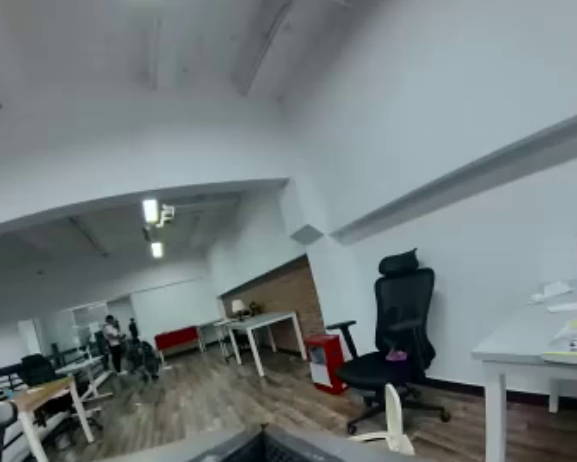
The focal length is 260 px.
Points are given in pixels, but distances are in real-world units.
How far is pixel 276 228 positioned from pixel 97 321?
5040 mm

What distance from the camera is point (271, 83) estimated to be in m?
2.713

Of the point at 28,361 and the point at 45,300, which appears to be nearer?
the point at 28,361

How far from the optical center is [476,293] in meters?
1.487

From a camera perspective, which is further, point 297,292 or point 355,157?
point 297,292

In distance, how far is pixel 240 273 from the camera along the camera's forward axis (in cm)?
511.7

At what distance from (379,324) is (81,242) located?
602.7 cm

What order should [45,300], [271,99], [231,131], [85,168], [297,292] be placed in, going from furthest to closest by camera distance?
[45,300] > [297,292] > [271,99] > [231,131] > [85,168]

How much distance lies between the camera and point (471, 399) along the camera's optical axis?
4.529 ft

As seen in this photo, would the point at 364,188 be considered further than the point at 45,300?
No

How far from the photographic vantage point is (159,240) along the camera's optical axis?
5443 mm

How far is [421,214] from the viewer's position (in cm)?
184.7

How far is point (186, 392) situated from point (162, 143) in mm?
3136

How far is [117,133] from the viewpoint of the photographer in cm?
205.1

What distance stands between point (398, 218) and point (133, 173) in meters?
2.180

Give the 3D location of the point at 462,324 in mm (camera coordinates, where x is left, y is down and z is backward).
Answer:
(-1228, 586, -1557)

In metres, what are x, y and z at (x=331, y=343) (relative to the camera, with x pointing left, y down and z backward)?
(-0.408, 1.007, -2.190)

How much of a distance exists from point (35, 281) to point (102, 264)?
5.759ft

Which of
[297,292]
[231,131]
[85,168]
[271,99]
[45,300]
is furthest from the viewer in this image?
[45,300]

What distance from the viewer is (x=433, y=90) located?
4.968 ft

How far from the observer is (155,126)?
7.317 feet

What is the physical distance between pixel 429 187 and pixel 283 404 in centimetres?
219.4

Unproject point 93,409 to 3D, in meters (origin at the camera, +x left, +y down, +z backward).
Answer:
(2.803, 2.383, -2.518)
